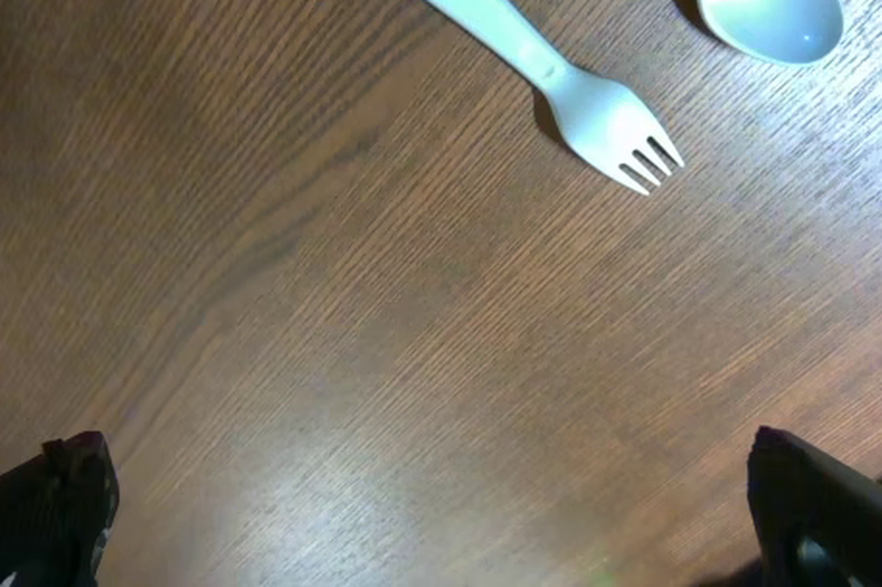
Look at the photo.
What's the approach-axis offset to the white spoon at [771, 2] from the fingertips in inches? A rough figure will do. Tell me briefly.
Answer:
Estimated 5 inches.
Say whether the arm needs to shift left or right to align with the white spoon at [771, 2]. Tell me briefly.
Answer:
Right, no doubt.
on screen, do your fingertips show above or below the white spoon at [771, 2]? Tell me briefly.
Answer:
In the image, the fingertips are below the white spoon at [771, 2].
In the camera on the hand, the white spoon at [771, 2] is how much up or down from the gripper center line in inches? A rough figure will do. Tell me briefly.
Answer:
A correction of 2 inches up.
